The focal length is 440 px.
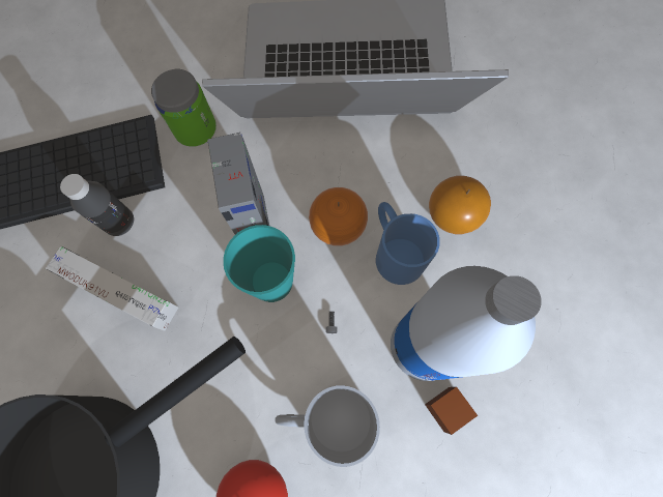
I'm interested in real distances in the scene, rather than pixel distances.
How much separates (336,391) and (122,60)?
2.135ft

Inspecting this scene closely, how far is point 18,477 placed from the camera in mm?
533

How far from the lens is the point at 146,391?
1.868ft

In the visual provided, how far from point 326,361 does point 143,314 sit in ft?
0.812

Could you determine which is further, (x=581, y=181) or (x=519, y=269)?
(x=581, y=181)

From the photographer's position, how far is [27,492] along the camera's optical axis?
0.528 m

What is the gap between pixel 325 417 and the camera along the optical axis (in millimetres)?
556

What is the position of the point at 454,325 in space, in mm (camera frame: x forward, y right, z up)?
(337, 92, -58)

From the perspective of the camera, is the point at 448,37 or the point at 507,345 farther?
the point at 448,37

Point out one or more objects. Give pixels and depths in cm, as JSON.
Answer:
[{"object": "bottle", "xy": [467, 325], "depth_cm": 32.7}, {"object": "laptop", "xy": [349, 51], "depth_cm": 72.1}, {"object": "mug", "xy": [338, 426], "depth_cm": 55.3}]

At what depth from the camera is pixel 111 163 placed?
657 millimetres

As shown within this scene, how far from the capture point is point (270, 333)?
23.33 inches

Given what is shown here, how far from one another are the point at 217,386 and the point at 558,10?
804 millimetres

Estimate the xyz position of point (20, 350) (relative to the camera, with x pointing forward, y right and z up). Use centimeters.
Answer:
(58.6, -43.4, -14.2)

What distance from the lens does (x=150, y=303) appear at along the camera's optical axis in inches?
22.08

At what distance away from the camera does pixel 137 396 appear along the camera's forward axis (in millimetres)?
568

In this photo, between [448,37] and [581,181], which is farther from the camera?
[448,37]

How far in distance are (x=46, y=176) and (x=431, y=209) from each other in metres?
0.579
